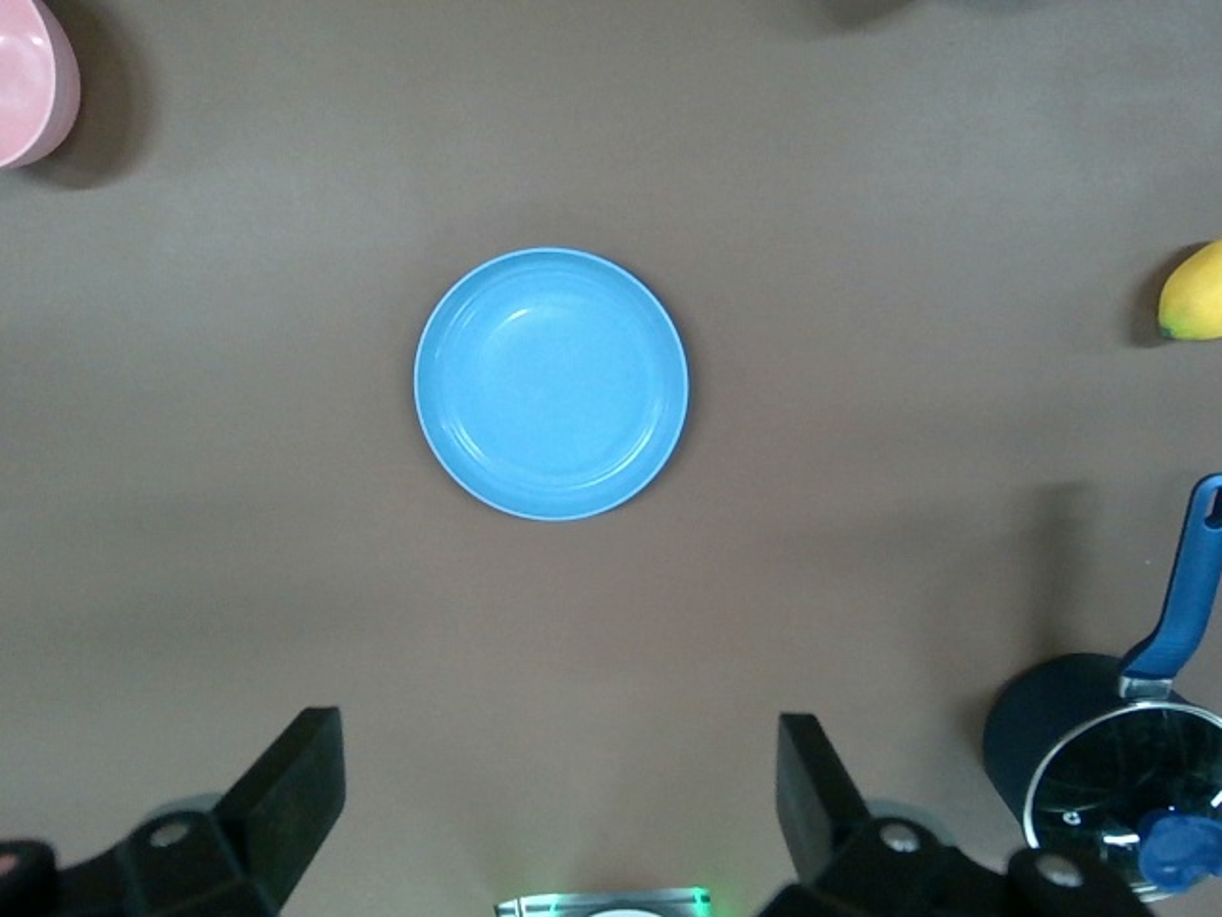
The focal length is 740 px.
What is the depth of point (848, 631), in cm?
60.1
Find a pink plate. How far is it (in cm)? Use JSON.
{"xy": [41, 77], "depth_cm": 50.6}
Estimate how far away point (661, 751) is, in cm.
63.3
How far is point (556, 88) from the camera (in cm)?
50.8
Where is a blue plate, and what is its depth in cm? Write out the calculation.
Pixel: (548, 358)
Edges: (453, 287), (648, 481)
Size in the image = √((648 - 453)² + (481 - 287)²) = 275 px
Real size ≈ 20.1 cm
Depth = focal length × real size / size in the image = 740 × 20.1 / 275 = 54.1 cm
